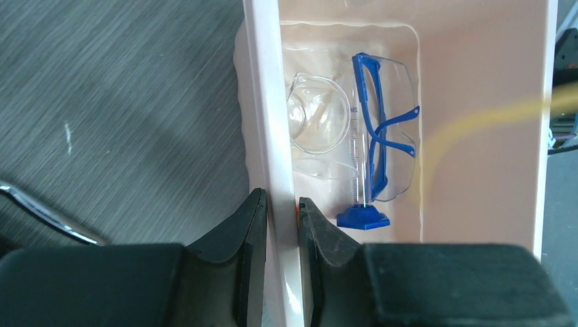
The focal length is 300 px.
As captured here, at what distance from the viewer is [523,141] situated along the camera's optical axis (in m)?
0.224

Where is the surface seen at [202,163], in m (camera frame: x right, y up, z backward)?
(-0.076, 0.000, -0.261)

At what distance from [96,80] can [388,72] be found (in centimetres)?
26.4

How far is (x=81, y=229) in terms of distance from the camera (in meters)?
0.229

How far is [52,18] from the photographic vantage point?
0.682 feet

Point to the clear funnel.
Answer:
(316, 122)

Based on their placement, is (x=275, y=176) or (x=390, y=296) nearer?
(x=390, y=296)

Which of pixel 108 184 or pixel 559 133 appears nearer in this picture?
pixel 108 184

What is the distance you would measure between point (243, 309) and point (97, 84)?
0.745 ft

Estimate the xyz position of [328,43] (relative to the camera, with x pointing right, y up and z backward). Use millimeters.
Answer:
(38, 116, -282)

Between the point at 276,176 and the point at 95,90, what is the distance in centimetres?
17.8

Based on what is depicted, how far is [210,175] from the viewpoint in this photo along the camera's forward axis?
0.265 m

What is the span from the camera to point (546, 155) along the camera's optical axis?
0.720 ft

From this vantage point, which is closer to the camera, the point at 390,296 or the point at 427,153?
the point at 390,296

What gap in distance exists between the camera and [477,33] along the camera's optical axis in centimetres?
24.0

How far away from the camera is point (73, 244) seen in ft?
0.747

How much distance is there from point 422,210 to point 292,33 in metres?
0.221

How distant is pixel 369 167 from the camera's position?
1.030 ft

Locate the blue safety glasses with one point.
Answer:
[382,137]
